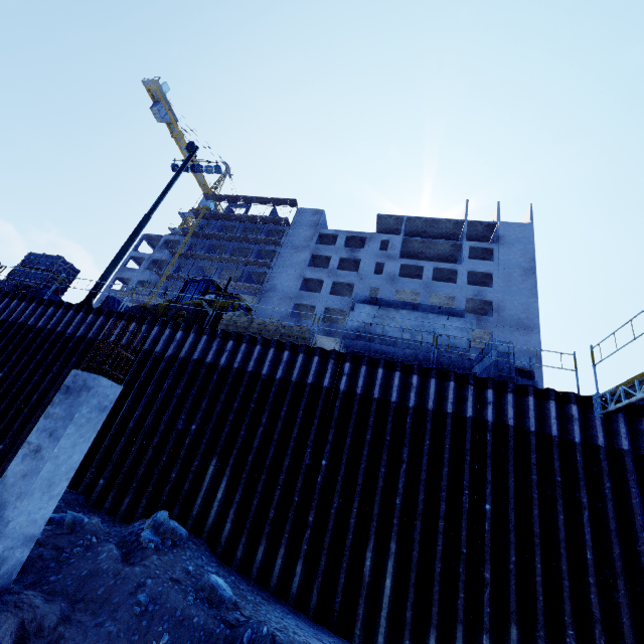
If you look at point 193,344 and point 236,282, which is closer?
point 193,344

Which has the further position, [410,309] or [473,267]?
[473,267]

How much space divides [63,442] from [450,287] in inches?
1535

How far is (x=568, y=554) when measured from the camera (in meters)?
6.95

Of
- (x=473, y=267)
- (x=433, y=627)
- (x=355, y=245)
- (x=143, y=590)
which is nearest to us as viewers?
(x=143, y=590)

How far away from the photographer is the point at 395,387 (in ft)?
30.3

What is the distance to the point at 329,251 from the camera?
144 feet

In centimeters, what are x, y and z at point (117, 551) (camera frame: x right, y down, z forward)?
(-398, 447, 627)

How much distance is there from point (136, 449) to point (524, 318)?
37.9 metres

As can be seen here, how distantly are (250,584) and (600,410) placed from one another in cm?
943

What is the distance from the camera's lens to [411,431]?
862cm

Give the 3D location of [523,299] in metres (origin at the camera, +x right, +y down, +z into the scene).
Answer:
(22.71, -2.55, 36.25)

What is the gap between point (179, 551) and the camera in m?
6.86

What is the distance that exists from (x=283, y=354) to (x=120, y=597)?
6465 millimetres

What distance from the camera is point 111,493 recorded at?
8898 millimetres

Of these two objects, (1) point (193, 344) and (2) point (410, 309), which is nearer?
(1) point (193, 344)

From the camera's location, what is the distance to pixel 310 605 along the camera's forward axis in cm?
711

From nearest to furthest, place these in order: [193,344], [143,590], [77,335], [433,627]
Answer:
[143,590], [433,627], [193,344], [77,335]

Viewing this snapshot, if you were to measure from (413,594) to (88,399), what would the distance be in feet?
25.0

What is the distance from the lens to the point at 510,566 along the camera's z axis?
695 centimetres

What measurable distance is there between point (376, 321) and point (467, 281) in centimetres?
3521

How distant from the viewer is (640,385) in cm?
741

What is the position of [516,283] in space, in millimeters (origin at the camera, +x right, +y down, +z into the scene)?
(22619, -4500, 37406)
